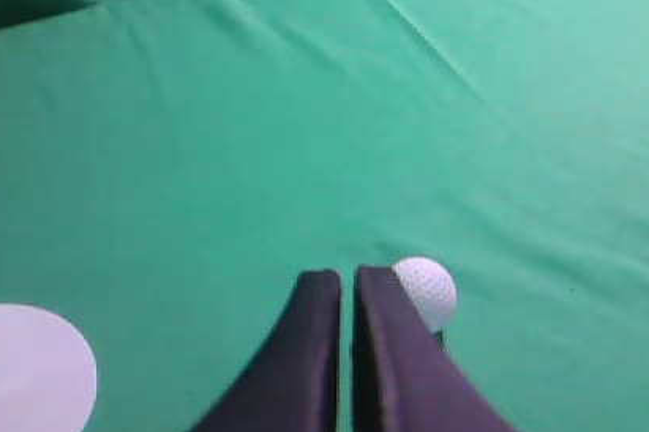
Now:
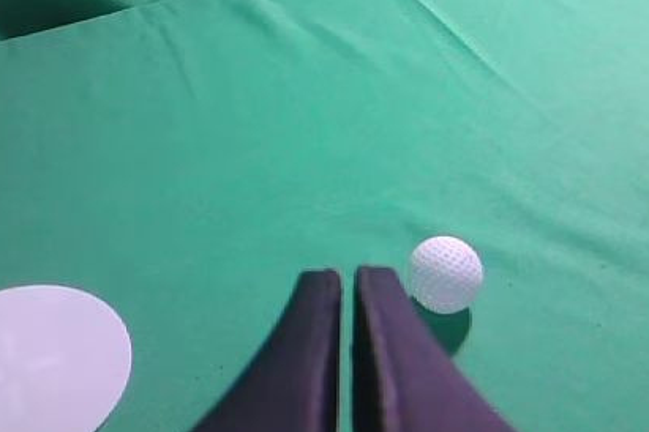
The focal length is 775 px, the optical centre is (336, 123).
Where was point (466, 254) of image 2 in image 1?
[441, 275]
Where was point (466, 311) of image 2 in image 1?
[439, 334]
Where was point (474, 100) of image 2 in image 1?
[447, 112]
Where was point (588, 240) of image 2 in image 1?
[558, 262]
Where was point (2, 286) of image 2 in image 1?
out of view
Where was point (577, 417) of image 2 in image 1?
out of view
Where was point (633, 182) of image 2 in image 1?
[603, 201]
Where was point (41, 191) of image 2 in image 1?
[4, 201]
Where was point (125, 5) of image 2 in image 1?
[91, 2]
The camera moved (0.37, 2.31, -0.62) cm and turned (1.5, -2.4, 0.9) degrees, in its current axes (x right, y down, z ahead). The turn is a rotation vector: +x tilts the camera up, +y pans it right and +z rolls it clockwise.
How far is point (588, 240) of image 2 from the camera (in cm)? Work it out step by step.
In image 1: (558, 262)
Lens distortion: small
Without the rotation = (558, 262) rotated by (-1.5, 2.4, -0.9) degrees = (597, 281)
Disparity in y = 281 − 240 = 41 px
Pixels from centre = 281 − 123 = 158 px
Depth = (focal length × move down − pixels from centre × move ahead) ÷ disparity = (775 × 2.31 − 158 × (-0.62)) ÷ 41 = (1790.25 − (-97.96)) ÷ 41 = 1888.21 ÷ 41 = 46.1 cm
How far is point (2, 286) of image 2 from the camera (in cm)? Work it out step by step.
In image 1: out of view, so can't triangulate
Depth by eye ≈ 46.9 cm
